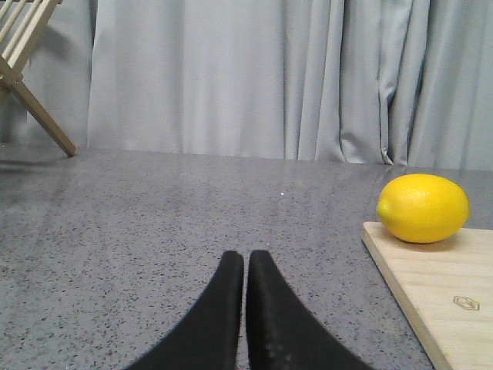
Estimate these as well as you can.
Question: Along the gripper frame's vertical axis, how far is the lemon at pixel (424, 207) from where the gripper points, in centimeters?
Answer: 7.6 cm down

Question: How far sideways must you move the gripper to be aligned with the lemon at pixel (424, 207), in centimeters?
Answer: 15.8 cm right

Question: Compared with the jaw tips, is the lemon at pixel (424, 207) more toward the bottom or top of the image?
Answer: top

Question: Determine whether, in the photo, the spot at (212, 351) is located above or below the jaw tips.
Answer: below

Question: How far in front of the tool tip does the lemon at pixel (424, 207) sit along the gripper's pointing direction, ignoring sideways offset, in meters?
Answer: 0.201 m

